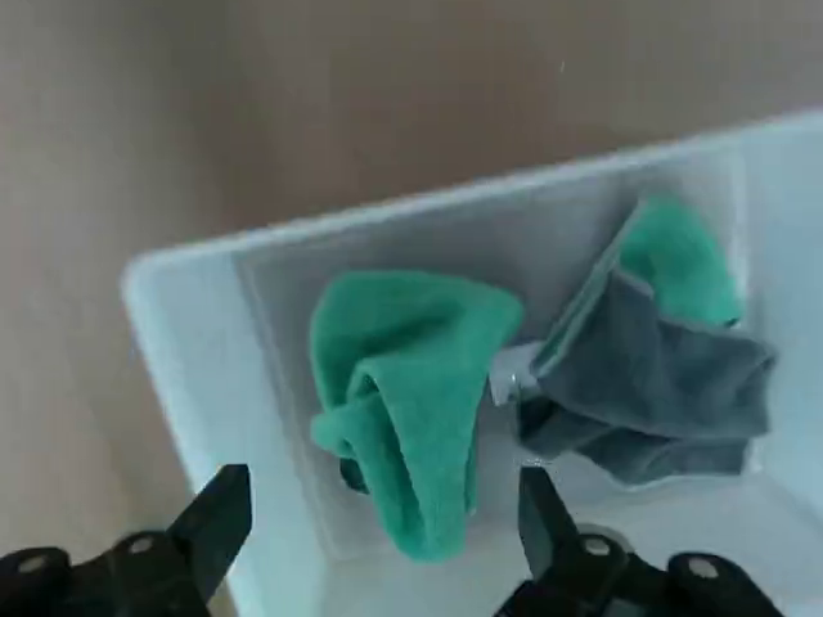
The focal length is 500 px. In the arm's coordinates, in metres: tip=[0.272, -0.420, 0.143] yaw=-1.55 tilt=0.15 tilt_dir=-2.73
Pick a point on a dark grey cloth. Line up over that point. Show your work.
Dark grey cloth: pixel (657, 384)
Where the gripper would land: (389, 366)
Error right in the picture: about 0.141 m
Error up in the picture: about -0.015 m
Picture right, in the arm's axes = (cos(yaw), sin(yaw)) = (cos(-1.55), sin(-1.55)) = (0.021, -1.000)
Picture up, in the arm's axes = (-sin(yaw), cos(yaw)) = (1.000, 0.021)
Move = error right * picture right + error up * picture up = 0.141 * (0.021, -1.000) + (-0.015) * (1.000, 0.021) = (-0.012, -0.141) m
New position = tip + move = (0.272, -0.420) + (-0.012, -0.141) = (0.260, -0.561) m
Distance to move = sqrt((-0.012)^2 + (-0.141)^2) = 0.142 m
Lined up before the move (within 0.02 m)? 0.142 >= 0.02, so no
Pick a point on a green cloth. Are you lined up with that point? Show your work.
Green cloth: pixel (412, 399)
Where the gripper would land: (389, 366)
Error right in the picture: about 0.012 m
Error up in the picture: about -0.016 m
Picture right, in the arm's axes = (cos(yaw), sin(yaw)) = (cos(-1.55), sin(-1.55)) = (0.021, -1.000)
Picture up, in the arm's axes = (-sin(yaw), cos(yaw)) = (1.000, 0.021)
Move = error right * picture right + error up * picture up = 0.012 * (0.021, -1.000) + (-0.016) * (1.000, 0.021) = (-0.016, -0.012) m
New position = tip + move = (0.272, -0.420) + (-0.016, -0.012) = (0.256, -0.432) m
Distance to move = sqrt((-0.016)^2 + (-0.012)^2) = 0.02000 m
Lined up (within 0.02 m)? 0.02000 >= 0.02, so no
